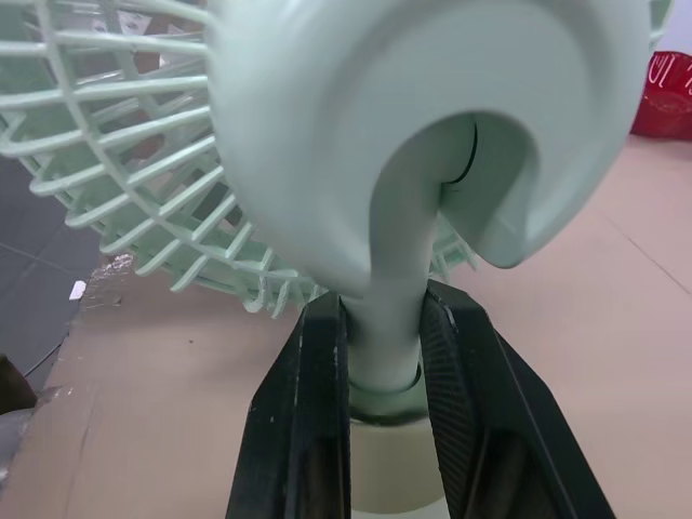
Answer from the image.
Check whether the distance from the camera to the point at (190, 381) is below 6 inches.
no
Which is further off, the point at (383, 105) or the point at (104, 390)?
the point at (104, 390)
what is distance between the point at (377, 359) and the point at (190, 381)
6.4 inches
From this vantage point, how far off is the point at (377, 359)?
3.6 inches
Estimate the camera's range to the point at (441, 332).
2.9 inches
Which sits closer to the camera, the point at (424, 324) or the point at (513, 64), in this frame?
the point at (513, 64)
